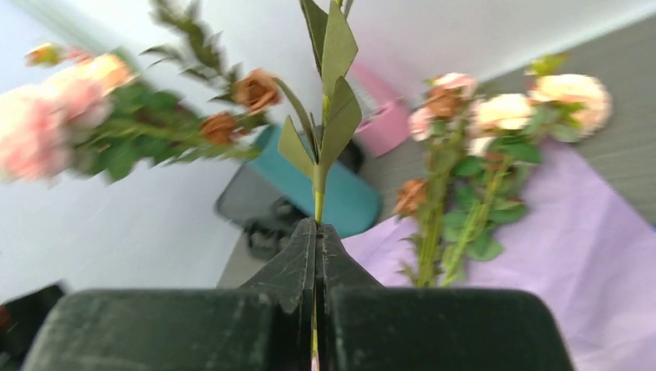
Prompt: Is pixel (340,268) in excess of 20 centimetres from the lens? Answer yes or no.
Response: no

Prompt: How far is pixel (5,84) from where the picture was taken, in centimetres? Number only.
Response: 69.3

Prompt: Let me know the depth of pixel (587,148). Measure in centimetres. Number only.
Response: 39.6

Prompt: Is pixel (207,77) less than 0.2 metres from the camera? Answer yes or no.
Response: no

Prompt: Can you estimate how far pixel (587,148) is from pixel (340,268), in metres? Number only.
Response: 0.420

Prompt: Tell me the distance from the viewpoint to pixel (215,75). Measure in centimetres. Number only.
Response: 43.3

